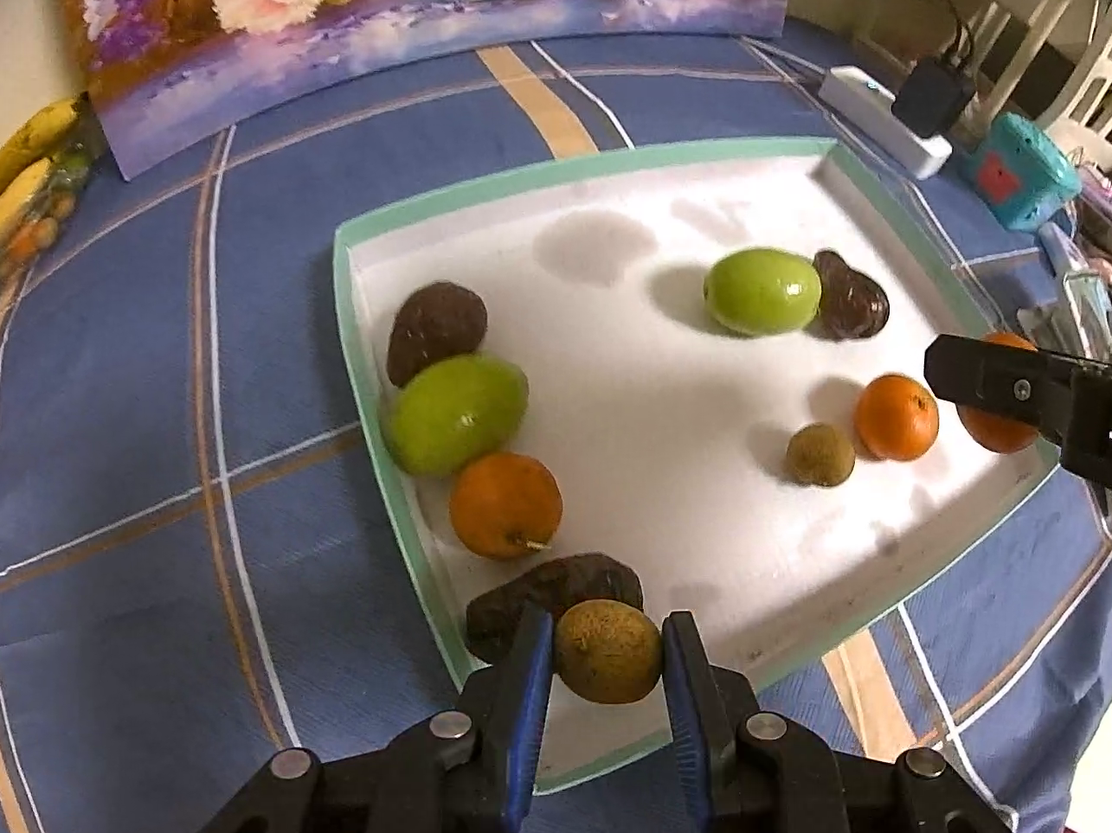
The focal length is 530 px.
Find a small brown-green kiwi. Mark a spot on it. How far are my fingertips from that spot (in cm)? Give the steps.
Where the fingertips would meet: at (599, 622), depth: about 13.1 cm
Small brown-green kiwi: at (608, 650), depth: about 10.7 cm
Ahead = object depth - fingertip depth = 10.7 - 13.1 = -2.4 cm
Right of the fingertips: about 0.2 cm
Down from the fingertips: about 0.0 cm
Distance = sqrt(ahead^2 + right^2 + down^2) = sqrt((-2.4)^2 + 0.2^2 + 0.0^2) = 2.4 cm
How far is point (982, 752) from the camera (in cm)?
17.3
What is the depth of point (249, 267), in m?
0.21
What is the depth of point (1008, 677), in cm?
18.7
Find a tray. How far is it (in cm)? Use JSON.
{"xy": [661, 424], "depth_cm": 20.6}
